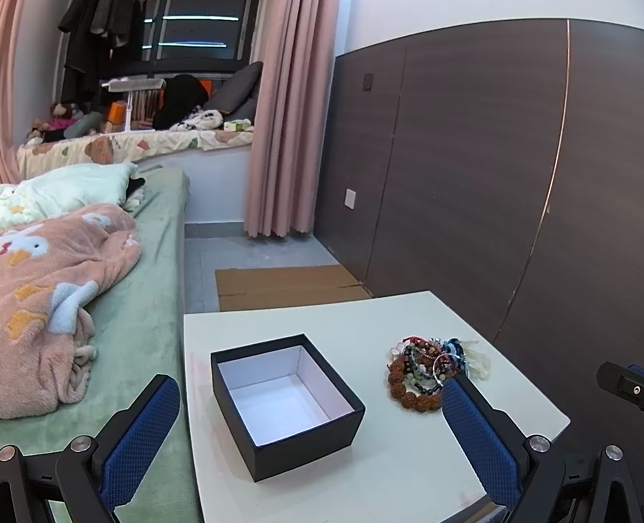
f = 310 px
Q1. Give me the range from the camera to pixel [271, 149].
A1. 1.64 metres

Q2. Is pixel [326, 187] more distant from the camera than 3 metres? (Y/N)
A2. N

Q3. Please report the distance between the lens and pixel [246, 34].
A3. 2.17 metres

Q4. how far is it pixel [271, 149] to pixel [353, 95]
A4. 0.54 metres

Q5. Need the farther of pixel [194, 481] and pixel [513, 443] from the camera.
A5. pixel [194, 481]

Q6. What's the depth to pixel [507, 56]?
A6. 0.66 metres

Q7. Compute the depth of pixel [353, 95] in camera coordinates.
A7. 1.50 metres

